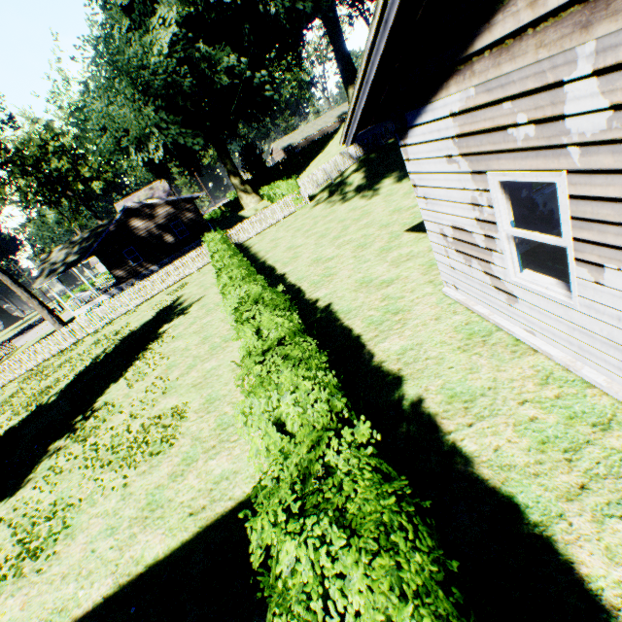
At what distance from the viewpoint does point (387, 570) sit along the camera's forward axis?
1809mm

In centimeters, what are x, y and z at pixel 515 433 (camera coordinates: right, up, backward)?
(250, -150, -380)

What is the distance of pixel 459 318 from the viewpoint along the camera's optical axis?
5.94m

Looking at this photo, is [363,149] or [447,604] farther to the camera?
[363,149]

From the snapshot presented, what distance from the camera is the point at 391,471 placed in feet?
8.54

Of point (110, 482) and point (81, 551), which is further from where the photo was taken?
point (110, 482)

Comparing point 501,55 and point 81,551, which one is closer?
point 501,55

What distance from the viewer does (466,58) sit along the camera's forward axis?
10.5 ft

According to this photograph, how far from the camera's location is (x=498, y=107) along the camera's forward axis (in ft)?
10.4

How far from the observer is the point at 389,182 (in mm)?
17844

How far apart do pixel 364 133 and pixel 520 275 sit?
4034mm

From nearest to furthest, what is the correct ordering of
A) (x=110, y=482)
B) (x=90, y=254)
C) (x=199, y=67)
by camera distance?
(x=110, y=482) → (x=199, y=67) → (x=90, y=254)

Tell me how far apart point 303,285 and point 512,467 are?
8.35 meters

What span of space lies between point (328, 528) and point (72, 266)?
3374cm

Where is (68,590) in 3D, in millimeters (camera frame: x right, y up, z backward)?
(-3889, -4482, -4988)

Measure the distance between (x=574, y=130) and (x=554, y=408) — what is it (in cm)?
309

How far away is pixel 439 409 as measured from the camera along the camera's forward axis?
4551mm

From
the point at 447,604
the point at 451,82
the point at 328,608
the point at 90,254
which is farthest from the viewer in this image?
the point at 90,254

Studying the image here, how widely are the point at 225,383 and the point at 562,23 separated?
26.3 feet

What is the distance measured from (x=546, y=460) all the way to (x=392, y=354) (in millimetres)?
2871

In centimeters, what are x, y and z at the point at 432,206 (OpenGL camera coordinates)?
(213, 182, -542)

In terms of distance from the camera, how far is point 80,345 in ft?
67.8

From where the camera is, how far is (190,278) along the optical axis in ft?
72.7
